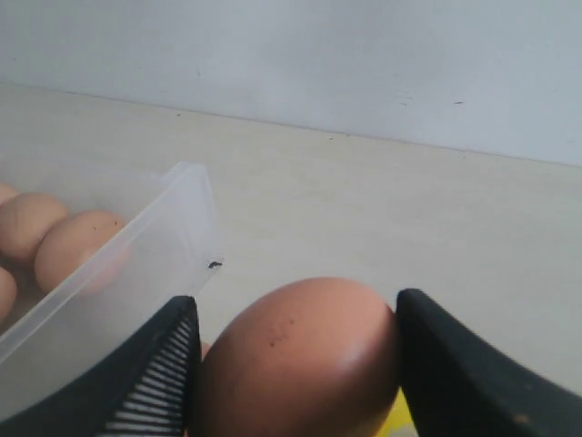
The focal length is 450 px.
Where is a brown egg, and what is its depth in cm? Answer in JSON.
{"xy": [304, 364], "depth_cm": 8.8}
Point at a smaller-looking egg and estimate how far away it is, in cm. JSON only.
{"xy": [79, 236], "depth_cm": 24.6}
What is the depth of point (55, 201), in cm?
28.7
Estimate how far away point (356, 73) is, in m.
0.386
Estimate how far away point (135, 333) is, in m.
0.096
